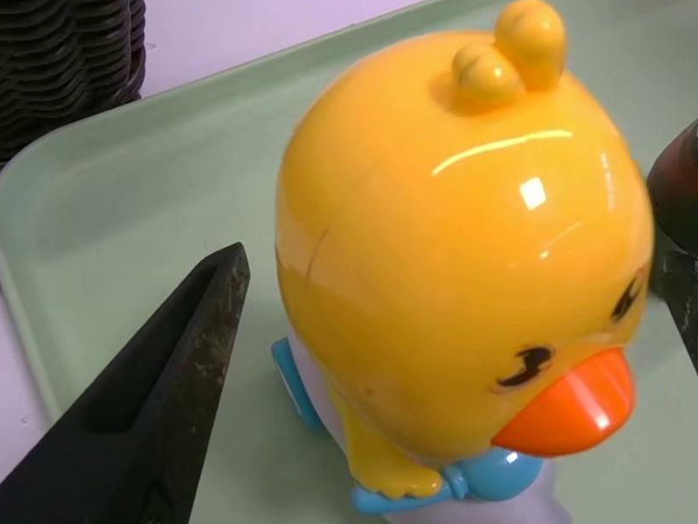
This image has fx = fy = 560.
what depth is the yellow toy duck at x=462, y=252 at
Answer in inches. 2.2 inches
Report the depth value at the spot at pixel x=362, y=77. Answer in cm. 6.6 centimetres
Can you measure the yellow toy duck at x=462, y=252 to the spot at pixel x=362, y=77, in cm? 2.5 centimetres
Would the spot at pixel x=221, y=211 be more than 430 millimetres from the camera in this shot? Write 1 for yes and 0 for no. 0
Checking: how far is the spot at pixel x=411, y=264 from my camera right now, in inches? 2.3 inches
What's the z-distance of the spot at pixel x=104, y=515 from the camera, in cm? 6.5 centimetres
